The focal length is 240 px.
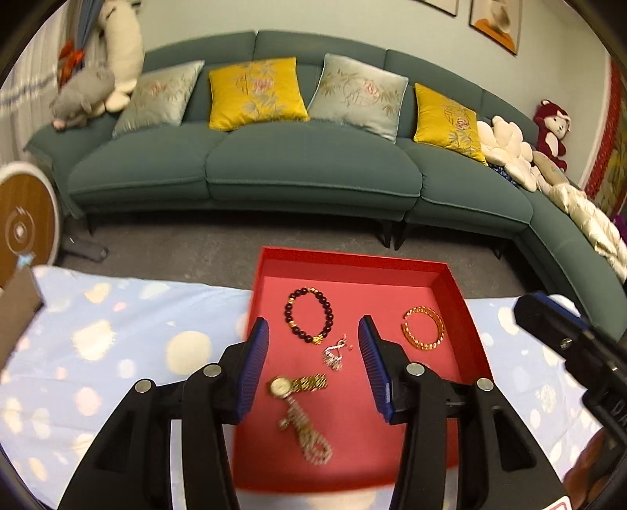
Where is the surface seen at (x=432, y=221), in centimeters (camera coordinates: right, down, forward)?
(44.8, -15.9, 84.1)

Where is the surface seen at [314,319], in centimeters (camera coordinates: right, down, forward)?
(-0.1, 6.2, 26.7)

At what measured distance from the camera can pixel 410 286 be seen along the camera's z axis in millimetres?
317

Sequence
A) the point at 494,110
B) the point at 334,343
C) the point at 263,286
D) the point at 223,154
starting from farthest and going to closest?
the point at 494,110 > the point at 223,154 > the point at 263,286 > the point at 334,343

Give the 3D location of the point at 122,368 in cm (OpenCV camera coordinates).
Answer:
(-20.6, 11.2, 18.0)

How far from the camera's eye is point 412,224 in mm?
915

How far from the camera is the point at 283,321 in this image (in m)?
0.259

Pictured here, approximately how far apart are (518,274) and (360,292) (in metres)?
1.285

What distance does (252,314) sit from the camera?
8.60 inches

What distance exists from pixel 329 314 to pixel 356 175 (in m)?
0.545

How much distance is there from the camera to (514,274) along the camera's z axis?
1.001 metres

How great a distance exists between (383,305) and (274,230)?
0.767m

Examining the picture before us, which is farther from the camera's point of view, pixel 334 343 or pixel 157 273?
pixel 157 273

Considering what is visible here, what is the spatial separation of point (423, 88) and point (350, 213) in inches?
35.18

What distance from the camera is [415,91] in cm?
96.8

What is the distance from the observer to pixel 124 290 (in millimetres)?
243

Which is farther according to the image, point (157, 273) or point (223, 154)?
point (157, 273)

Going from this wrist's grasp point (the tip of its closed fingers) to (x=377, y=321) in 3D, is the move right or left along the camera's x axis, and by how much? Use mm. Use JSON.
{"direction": "right", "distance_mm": 74}

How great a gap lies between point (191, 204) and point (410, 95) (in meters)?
1.158

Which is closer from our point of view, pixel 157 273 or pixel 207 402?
pixel 207 402

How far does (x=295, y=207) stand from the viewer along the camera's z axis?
30.12 inches

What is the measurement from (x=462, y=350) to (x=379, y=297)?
5.01 inches

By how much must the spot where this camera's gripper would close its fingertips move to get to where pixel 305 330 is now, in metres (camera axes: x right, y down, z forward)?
(-0.009, 0.037, 0.125)

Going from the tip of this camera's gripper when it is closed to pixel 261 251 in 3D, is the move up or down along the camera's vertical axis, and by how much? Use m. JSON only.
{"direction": "up", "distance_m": 0.048}

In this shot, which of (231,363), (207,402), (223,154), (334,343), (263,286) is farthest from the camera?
(223,154)

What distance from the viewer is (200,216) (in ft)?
3.310

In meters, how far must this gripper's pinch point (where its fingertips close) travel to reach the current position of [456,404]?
0.084
